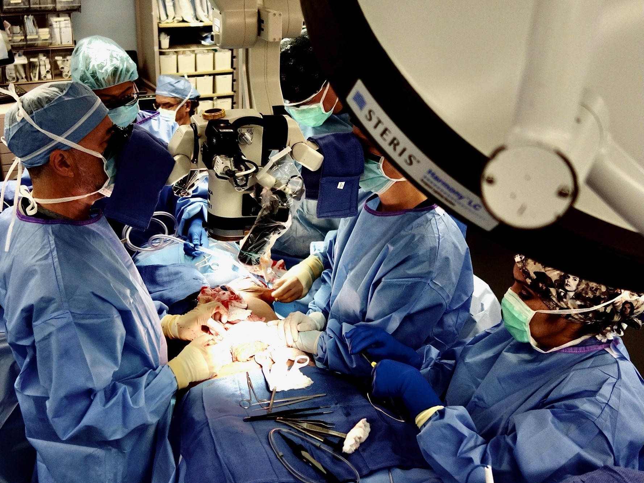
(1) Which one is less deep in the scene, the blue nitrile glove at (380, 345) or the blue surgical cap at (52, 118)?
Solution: The blue surgical cap
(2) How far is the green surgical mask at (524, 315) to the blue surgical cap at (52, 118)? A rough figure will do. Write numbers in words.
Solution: Ninety-eight centimetres
